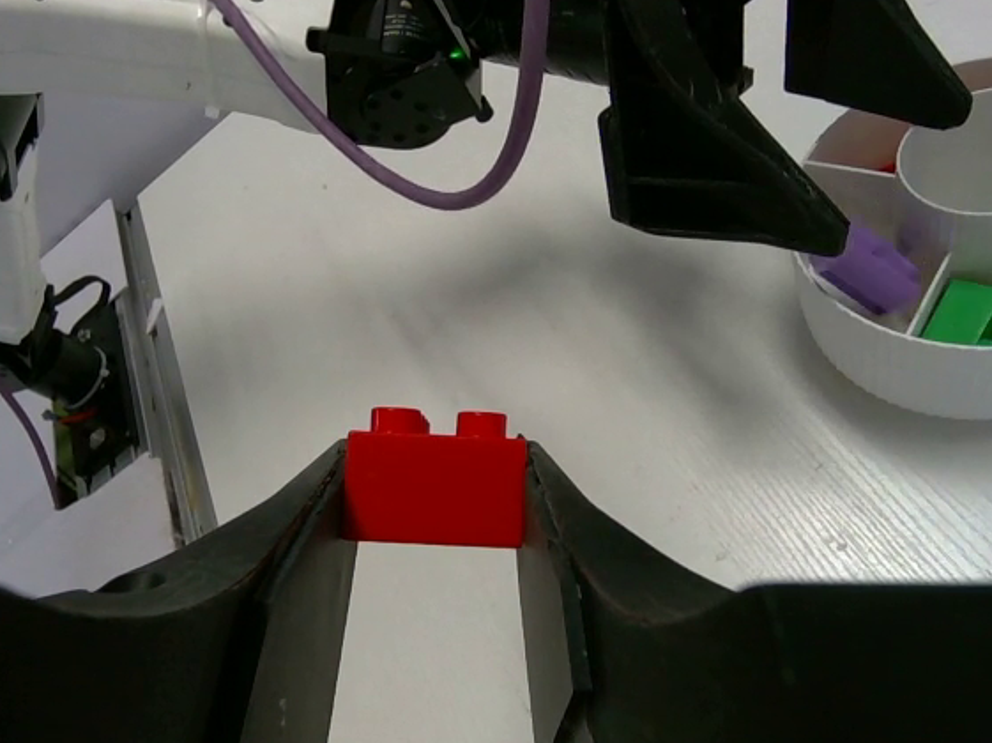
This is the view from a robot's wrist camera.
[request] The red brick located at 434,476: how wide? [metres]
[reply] 0.019 m.
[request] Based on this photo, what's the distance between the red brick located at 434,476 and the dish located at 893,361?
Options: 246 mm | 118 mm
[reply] 246 mm
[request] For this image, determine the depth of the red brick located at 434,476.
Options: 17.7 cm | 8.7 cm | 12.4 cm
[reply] 12.4 cm
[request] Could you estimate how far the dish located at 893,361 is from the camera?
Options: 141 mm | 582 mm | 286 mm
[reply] 286 mm
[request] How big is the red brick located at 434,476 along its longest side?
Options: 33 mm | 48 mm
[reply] 33 mm
